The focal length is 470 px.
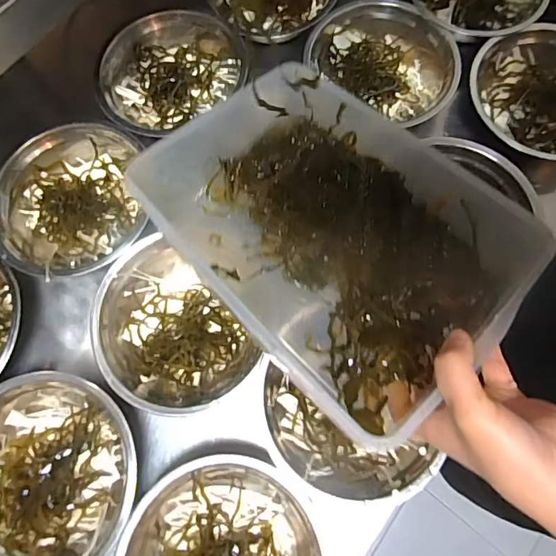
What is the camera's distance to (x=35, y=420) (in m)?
0.533

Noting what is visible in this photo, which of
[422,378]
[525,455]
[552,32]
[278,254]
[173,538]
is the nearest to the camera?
[525,455]

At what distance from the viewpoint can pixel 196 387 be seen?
0.522 meters

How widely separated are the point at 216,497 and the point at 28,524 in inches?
7.08

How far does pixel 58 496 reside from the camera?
507 mm

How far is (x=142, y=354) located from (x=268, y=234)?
0.210 metres

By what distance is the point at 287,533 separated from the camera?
0.521m

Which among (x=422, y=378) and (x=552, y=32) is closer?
(x=422, y=378)

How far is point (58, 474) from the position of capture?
1.675ft

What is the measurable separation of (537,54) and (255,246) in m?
0.492

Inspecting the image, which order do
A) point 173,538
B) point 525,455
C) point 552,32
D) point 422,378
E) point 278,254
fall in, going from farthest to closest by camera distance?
point 552,32, point 173,538, point 278,254, point 422,378, point 525,455

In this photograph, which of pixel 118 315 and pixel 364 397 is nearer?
pixel 364 397

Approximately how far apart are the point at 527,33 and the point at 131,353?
628 mm

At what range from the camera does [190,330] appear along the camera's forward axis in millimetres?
524

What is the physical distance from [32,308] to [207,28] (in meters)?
0.426

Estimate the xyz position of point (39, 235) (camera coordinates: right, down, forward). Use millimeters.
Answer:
(-286, -56, 572)

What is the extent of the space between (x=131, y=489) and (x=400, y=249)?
35.8 centimetres

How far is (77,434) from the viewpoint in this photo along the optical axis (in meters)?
0.527

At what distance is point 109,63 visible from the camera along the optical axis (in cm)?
60.8

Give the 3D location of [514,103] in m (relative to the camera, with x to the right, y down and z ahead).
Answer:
(0.305, -0.225, 0.568)

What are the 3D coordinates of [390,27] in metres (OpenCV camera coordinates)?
(0.157, -0.349, 0.603)

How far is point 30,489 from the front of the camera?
0.506 meters

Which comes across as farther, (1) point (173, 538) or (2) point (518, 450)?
(1) point (173, 538)
